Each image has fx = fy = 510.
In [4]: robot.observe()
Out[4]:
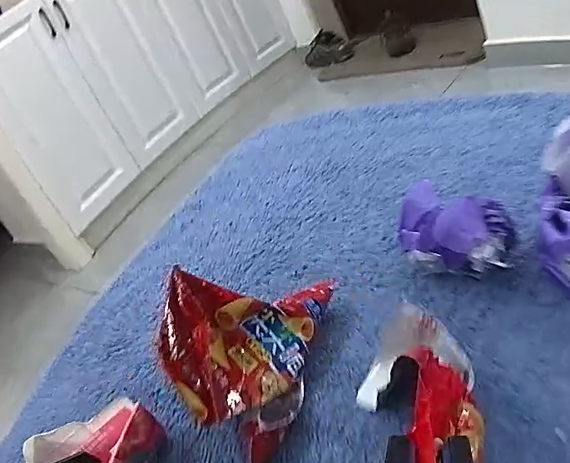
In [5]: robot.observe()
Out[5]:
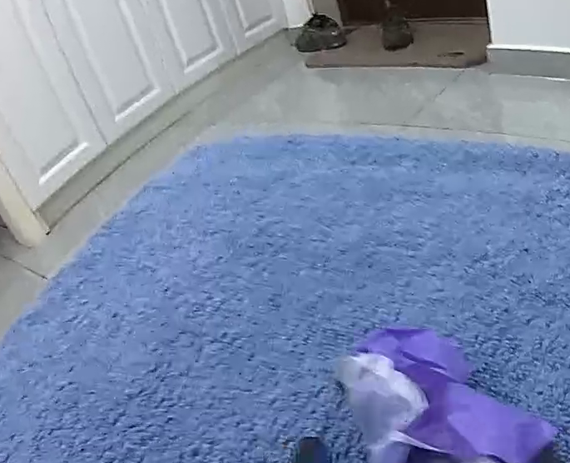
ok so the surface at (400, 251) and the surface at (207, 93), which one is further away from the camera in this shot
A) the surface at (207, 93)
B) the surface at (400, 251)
A) the surface at (207, 93)

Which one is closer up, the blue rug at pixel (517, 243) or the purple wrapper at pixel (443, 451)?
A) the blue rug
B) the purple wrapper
B) the purple wrapper

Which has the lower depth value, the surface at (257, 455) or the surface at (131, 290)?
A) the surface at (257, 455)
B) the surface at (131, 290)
A) the surface at (257, 455)

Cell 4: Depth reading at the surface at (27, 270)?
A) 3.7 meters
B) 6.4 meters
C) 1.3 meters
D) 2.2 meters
D) 2.2 meters

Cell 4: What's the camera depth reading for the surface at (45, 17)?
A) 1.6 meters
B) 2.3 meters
A) 1.6 meters

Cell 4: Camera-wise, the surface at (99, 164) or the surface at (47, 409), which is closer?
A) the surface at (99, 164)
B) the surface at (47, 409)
B) the surface at (47, 409)

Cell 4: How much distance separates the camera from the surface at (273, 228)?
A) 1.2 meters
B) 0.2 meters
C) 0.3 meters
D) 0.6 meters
C) 0.3 meters

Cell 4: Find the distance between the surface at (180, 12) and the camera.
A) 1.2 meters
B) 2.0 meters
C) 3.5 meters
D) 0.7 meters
B) 2.0 meters

